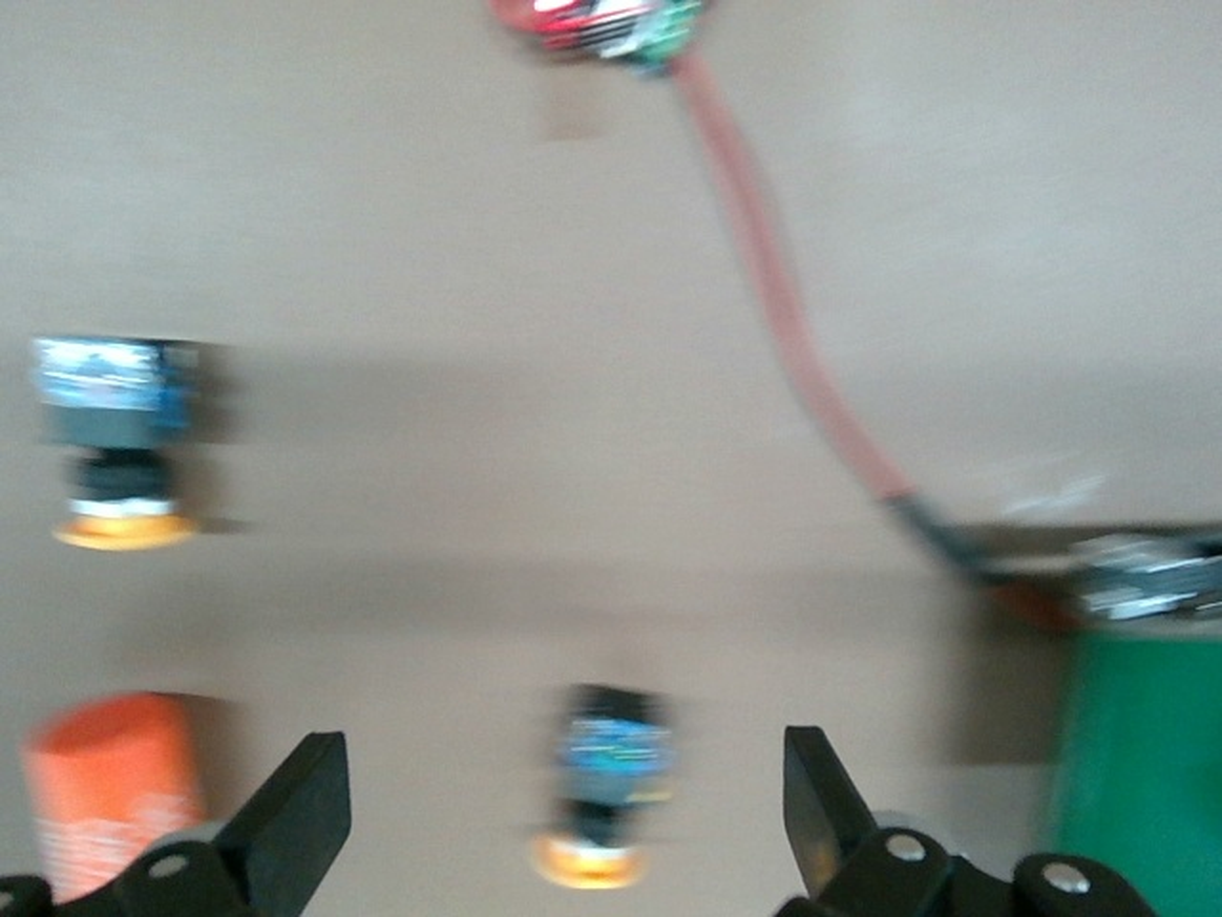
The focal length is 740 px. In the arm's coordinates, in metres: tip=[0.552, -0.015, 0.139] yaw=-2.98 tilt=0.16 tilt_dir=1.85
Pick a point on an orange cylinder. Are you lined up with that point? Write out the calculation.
Orange cylinder: at (111, 782)
Spot straight below the gripper: (585, 530)
Gap right in the image ≈ -0.187 m
Gap up in the image ≈ -0.084 m
Image right, in the arm's axes = (cos(yaw), sin(yaw)) = (cos(-2.98), sin(-2.98)) = (-0.987, -0.161)
Image up, in the arm's axes = (-sin(yaw), cos(yaw)) = (0.161, -0.987)
Move = gap right × image right + gap up × image up = -0.187 × (-0.987, -0.161) + (-0.084) × (0.161, -0.987) = (0.171, 0.113) m
Target = tip + move = (0.552, -0.015) + (0.171, 0.113) = (0.723, 0.098) m
Distance to move = √(0.171² + 0.113²) = 0.205 m
Lined up (within 0.02 m)? 0.205 ≥ 0.02, so no
